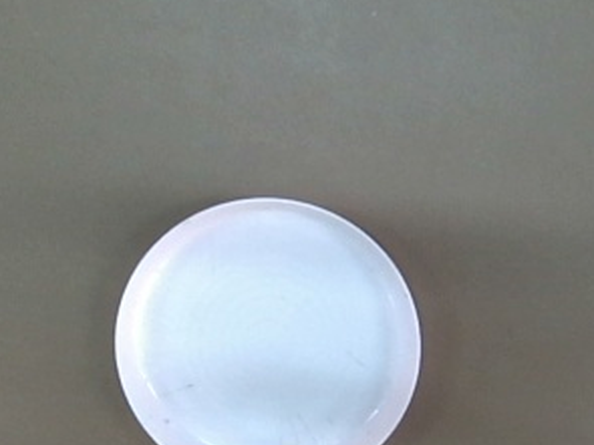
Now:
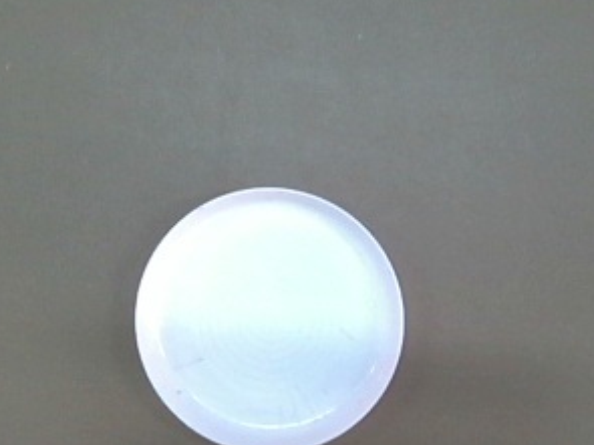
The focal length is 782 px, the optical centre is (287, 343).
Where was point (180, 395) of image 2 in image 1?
[167, 425]
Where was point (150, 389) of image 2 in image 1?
[132, 418]
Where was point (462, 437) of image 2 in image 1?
out of view
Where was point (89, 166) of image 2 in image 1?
[58, 167]
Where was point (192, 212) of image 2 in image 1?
[178, 225]
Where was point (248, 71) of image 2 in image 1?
[241, 55]
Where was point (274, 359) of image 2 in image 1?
[273, 386]
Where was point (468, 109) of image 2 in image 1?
[501, 102]
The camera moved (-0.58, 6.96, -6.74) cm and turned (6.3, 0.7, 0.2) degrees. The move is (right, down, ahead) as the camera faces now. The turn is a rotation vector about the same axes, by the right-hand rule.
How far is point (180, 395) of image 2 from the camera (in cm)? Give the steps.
Match in image 1: (167, 425)
Lens distortion: small
Without the rotation = (167, 425) rotated by (-6.3, -0.7, -0.2) degrees = (155, 514)
Shift in y = 514 - 395 = 119 px
Pixels from centre = 514 - 343 = 171 px
Depth = (focal length * move down - pixels from centre * move ahead) / shift = (782 * 6.96 - 171 * (-6.74)) / 119 = (5442.72 - (-1152.54)) / 119 = 6595.26 / 119 = 55.4 cm
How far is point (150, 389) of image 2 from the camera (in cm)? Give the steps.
Match in image 1: (132, 418)
Lens distortion: small
Without the rotation = (132, 418) rotated by (-6.3, -0.7, -0.2) degrees = (120, 507)
Shift in y = 507 - 389 = 118 px
Pixels from centre = 507 - 343 = 164 px
Depth = (focal length * move down - pixels from centre * move ahead) / shift = (782 * 6.96 - 164 * (-6.74)) / 118 = (5442.72 - (-1105.36)) / 118 = 6548.08 / 118 = 55.5 cm
